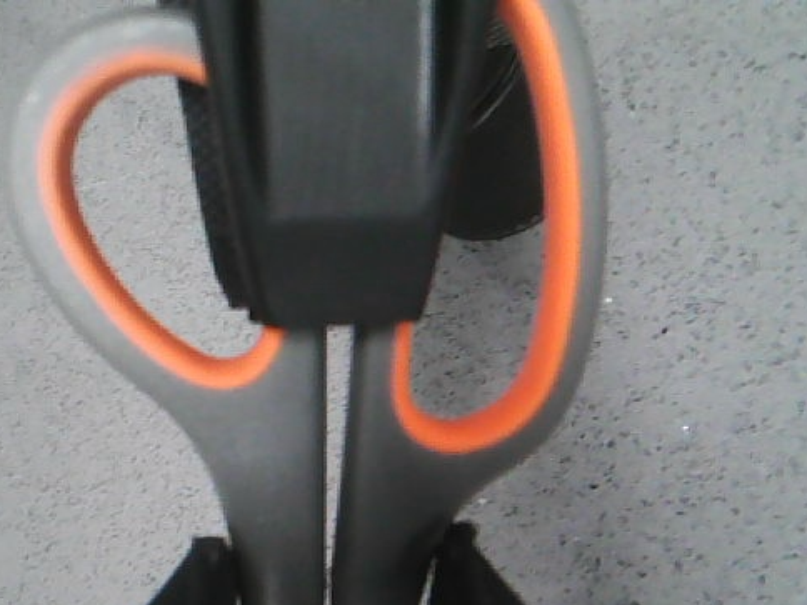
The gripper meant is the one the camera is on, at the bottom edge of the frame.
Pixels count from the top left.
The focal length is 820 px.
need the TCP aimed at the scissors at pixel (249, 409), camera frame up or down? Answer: Up
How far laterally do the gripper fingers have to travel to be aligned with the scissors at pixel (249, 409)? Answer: Left: 10 mm
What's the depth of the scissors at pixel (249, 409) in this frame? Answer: 96 mm
